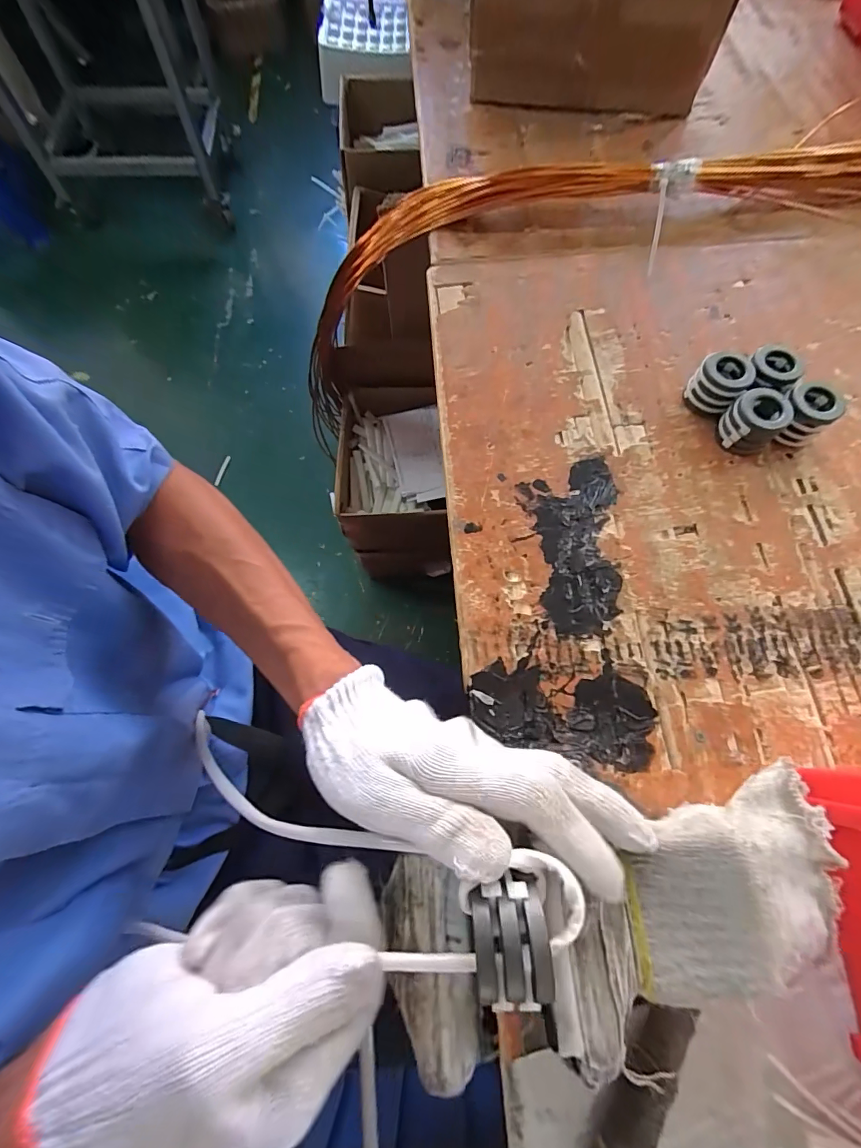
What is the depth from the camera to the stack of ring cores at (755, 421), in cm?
41.7
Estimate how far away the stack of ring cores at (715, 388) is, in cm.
43.3
